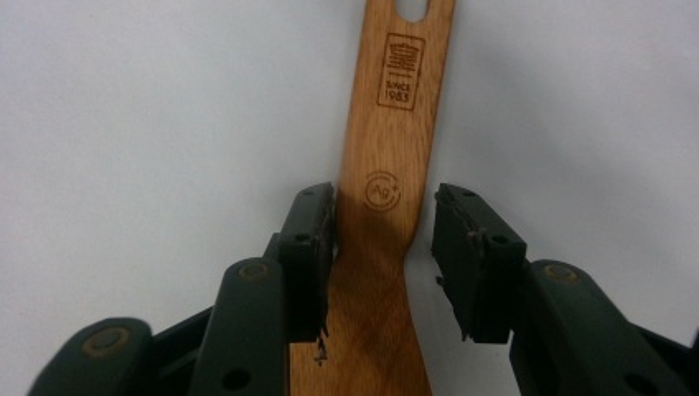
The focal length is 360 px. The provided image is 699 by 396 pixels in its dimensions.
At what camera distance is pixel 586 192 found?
0.114 meters

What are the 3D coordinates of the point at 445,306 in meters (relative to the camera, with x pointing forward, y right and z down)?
(0.120, 0.033, 0.036)

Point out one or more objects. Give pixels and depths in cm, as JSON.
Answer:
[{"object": "reddish-brown wooden spatula", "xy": [388, 183], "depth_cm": 10.8}]

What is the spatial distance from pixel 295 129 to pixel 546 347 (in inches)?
3.26

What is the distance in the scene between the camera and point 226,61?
0.346ft

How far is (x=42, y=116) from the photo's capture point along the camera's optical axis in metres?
0.105

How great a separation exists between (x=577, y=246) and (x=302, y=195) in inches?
3.59

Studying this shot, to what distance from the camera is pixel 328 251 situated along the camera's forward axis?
8.7 cm

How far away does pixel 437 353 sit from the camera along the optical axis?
122 millimetres

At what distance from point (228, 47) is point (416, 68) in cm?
5.6

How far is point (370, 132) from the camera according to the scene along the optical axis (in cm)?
10.6

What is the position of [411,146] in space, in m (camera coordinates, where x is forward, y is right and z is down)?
(0.108, 0.019, -0.016)

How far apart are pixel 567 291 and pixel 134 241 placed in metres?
0.115

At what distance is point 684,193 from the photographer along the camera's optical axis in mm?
115

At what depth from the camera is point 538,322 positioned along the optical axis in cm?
6.3
